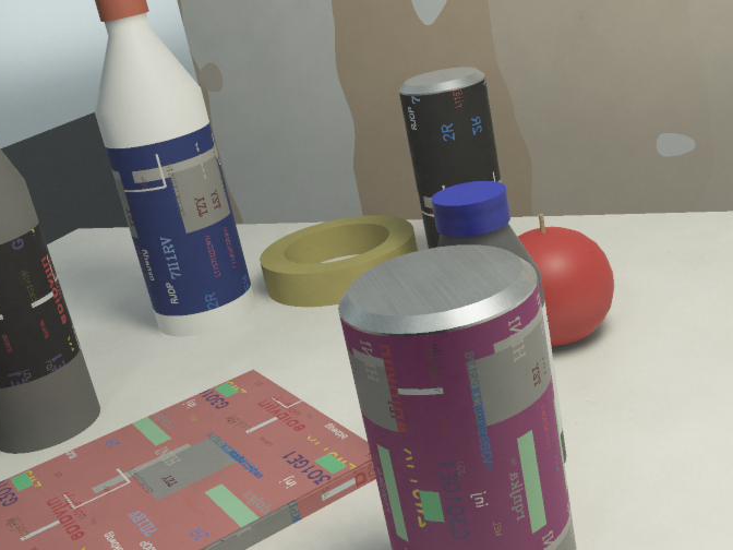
**How do the surface at (473, 158) and the surface at (453, 481) compare, which is closer to the camera?**
the surface at (453, 481)

**How do the surface at (266, 195) and the surface at (295, 418) compare, which is closer to the camera?**
the surface at (295, 418)

**How do the surface at (299, 485) and the surface at (200, 370) compare, which is closer to the camera?**
the surface at (299, 485)

**How far into the scene is the surface at (283, 199), counting from the camera?**
114.9 centimeters

**How far would I have to move to get from the surface at (295, 418) to the surface at (283, 199) in a straight line?**
68.3 centimeters

**Straight-line distance, the surface at (200, 370) to the surface at (299, 485)?**
17.8 centimeters

**Distance between the surface at (453, 481) and the surface at (473, 158) please**
31.1 centimeters

